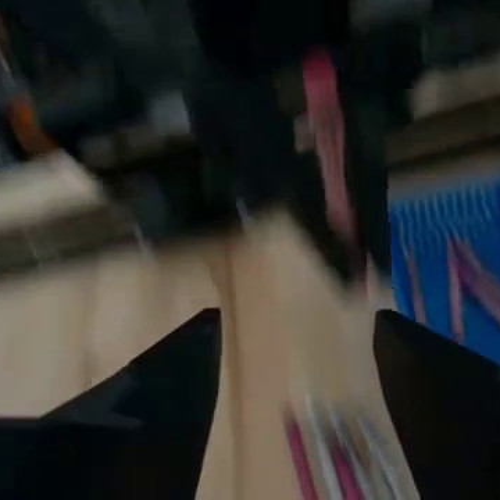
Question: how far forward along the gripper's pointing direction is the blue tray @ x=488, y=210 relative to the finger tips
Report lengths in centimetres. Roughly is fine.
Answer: About 24 centimetres, forward only.

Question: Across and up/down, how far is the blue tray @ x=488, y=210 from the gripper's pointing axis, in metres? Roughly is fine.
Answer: You'd move 0.17 metres to the right and 0.03 metres down.

